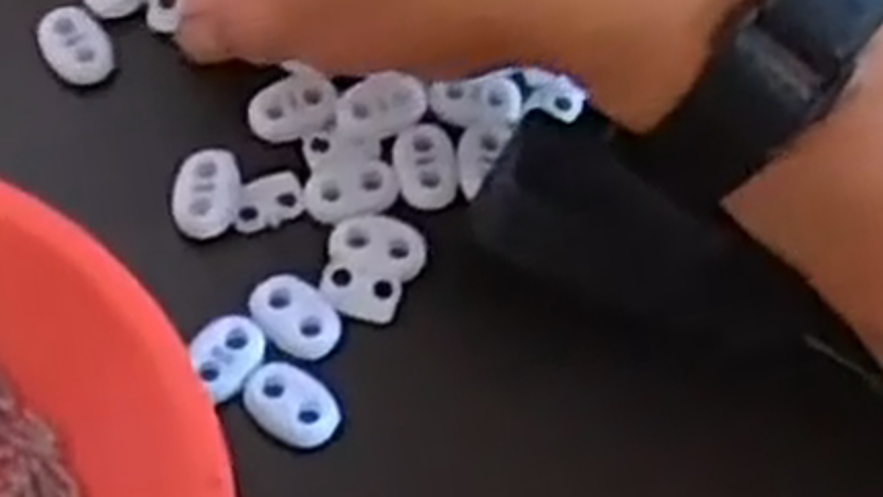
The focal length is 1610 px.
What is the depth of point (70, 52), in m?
0.405
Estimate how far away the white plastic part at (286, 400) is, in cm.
36.3
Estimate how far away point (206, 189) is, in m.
0.384
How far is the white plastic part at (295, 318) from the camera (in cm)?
37.3
